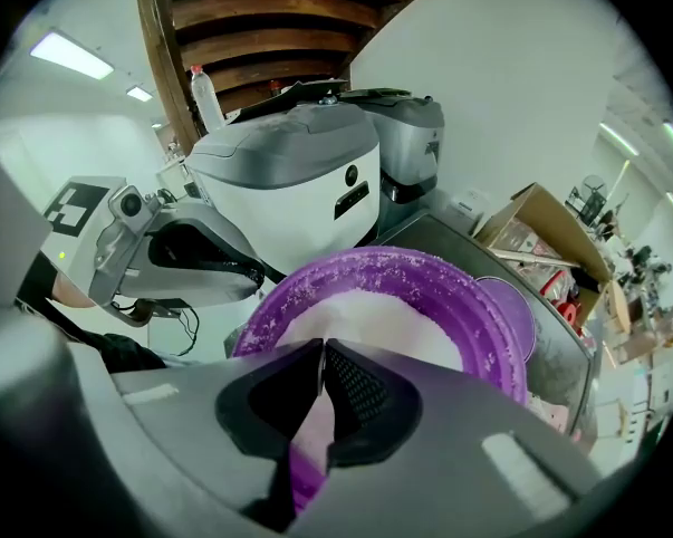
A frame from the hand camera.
**Question:** What's the distance to pixel (220, 152) from the camera position?
(A) 40.8 centimeters
(B) 25.5 centimeters
**Answer:** B

**Question:** From this vantage point, how far off is pixel (467, 174)?
(A) 55.1 centimeters
(B) 82.1 centimeters
**Answer:** B

**Question:** From the camera's point of view, is pixel (298, 347) or pixel (290, 115) farther away?
(A) pixel (298, 347)
(B) pixel (290, 115)
**Answer:** B

**Question:** the camera and pixel (384, 140) more than 100 centimeters apart?
(A) Yes
(B) No
**Answer:** B

**Question:** Check whether the distance from the camera to pixel (303, 111) exceeds 10 centimeters.
(A) No
(B) Yes
**Answer:** B

**Question:** Tell me the distance from the viewpoint to pixel (454, 149).
(A) 27.0 centimeters
(B) 45.1 centimeters
(C) 75.4 centimeters
**Answer:** C

